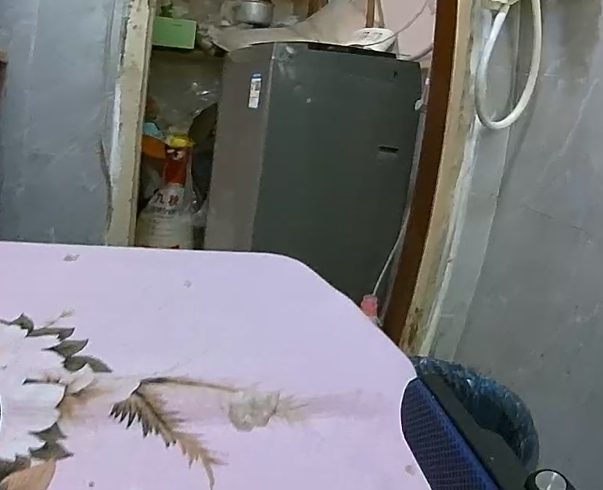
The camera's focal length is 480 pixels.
Distance of the spot at (209, 117) from the lens? (in centimeters) Roughly is fine.
Answer: 171 centimeters
I'm trying to figure out if the spot at (343, 430) or the spot at (460, 50) is closer to the camera. Which?
Answer: the spot at (343, 430)
Distance, the spot at (460, 50) to the spot at (157, 278)? (in centimeters) Roughly is fine.
Answer: 86 centimeters
From where the camera stands, is the spot at (275, 201) or the spot at (174, 484) closer?
Answer: the spot at (174, 484)
